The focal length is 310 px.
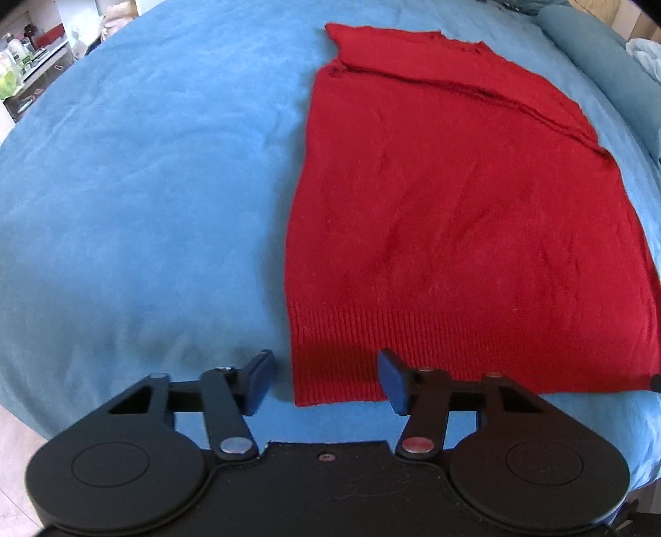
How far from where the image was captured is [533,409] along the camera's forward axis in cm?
7.3

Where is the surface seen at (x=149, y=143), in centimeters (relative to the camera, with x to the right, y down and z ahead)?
(-16.6, -13.6, 22.1)

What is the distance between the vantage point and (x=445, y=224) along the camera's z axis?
0.20 metres

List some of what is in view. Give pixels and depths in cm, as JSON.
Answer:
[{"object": "blue bedsheet", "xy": [136, 198], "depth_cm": 19.9}, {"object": "flat red knitted sweater", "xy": [463, 215], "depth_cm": 21.0}]

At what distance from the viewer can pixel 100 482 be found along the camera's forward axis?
0.04 meters

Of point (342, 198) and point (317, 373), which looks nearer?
point (317, 373)

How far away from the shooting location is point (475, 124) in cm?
26.1

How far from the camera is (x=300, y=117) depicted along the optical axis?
0.24 meters

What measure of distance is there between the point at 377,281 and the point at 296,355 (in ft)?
0.22

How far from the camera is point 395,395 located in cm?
10.8

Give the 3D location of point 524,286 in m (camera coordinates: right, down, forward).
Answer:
(0.142, -0.004, 0.191)

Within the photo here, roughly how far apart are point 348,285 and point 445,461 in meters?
0.13

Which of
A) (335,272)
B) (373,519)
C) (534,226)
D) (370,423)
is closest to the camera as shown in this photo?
(373,519)

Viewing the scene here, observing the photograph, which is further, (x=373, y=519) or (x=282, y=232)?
(x=282, y=232)

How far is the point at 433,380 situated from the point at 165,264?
0.17m

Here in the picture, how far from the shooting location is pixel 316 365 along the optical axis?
0.16 meters

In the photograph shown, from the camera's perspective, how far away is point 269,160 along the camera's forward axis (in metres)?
0.22

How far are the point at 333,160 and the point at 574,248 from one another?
23.0 centimetres
